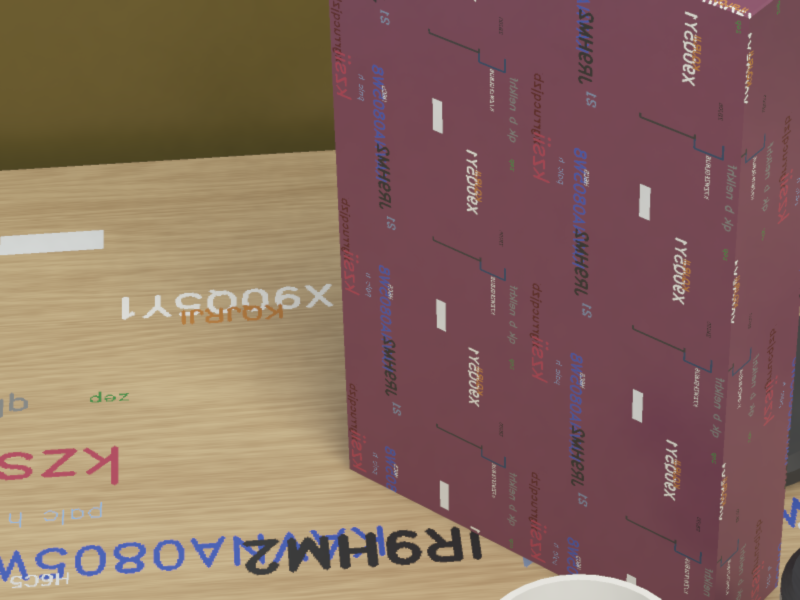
The camera sees the surface at (409, 141) at a depth of 116.7cm.
From where the picture was taken, the surface at (798, 586) is about 107.8cm away.
The surface at (355, 40) lies at roughly 115.7cm from the camera.
Of the surface at (305, 160) and the surface at (645, 440), nearest the camera position is the surface at (645, 440).
The distance from the camera to the surface at (448, 13) is 111.4cm.
A string stretched from the surface at (645, 440) to the surface at (409, 141) would measure 15.7cm.
From the viewpoint of this photo, the surface at (710, 14) is 102.7cm away.
The real-world distance between the surface at (355, 40) and the surface at (448, 13) is approximately 5.7cm.
